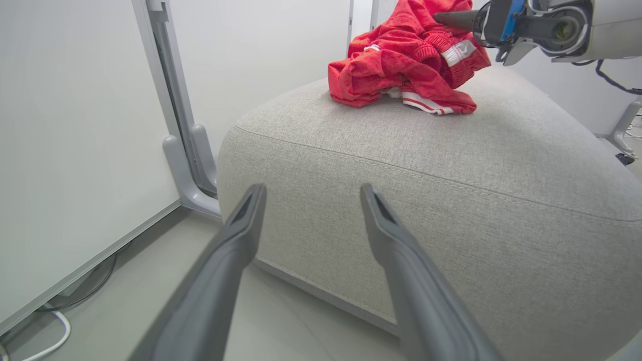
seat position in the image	column 401, row 175
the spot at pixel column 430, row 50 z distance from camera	11.8 in
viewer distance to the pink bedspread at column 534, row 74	can't see any pink bedspread
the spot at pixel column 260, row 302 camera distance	18.9 in
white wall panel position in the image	column 74, row 125
